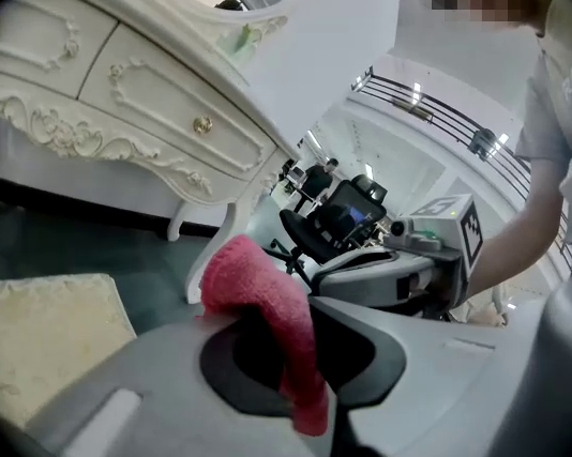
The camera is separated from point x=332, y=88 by 78 cm.
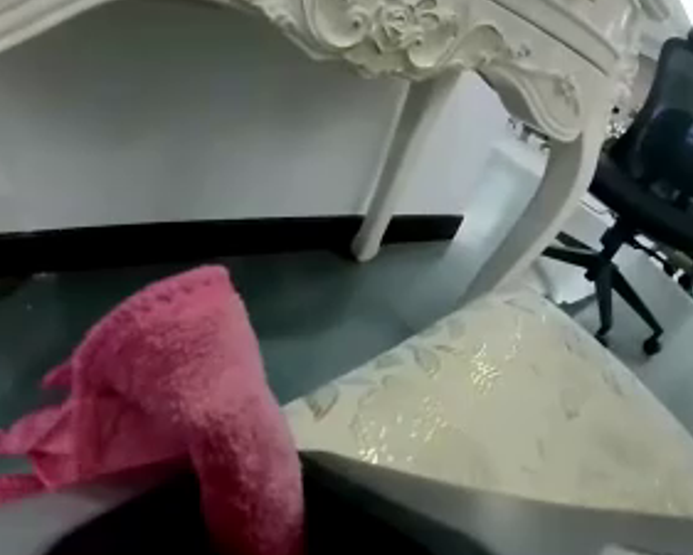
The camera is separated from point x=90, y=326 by 58 cm.
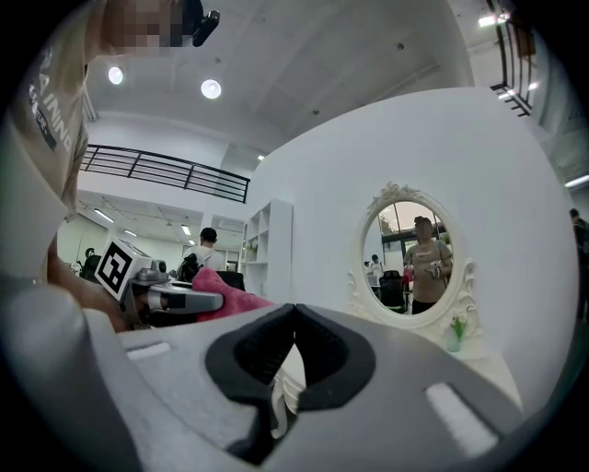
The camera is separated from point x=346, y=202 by 94 cm.
